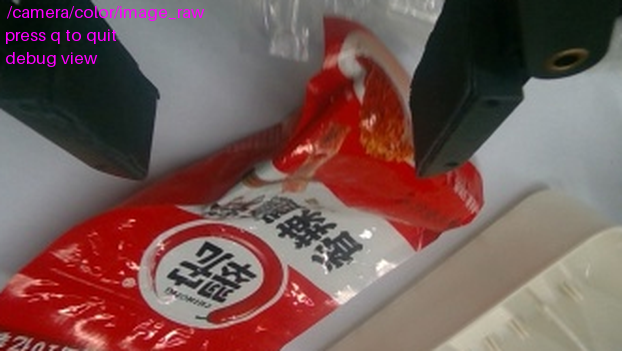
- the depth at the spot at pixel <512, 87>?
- Depth: 65mm.
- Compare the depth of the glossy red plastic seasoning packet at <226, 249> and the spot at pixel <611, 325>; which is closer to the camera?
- Looks like the glossy red plastic seasoning packet at <226, 249>.
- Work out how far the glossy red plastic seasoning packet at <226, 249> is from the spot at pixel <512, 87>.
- I'd say 178mm.
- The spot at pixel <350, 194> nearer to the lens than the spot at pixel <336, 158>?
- no
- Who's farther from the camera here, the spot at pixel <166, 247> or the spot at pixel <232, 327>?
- The spot at pixel <232, 327> is further.
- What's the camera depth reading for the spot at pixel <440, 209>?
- 199mm or so.
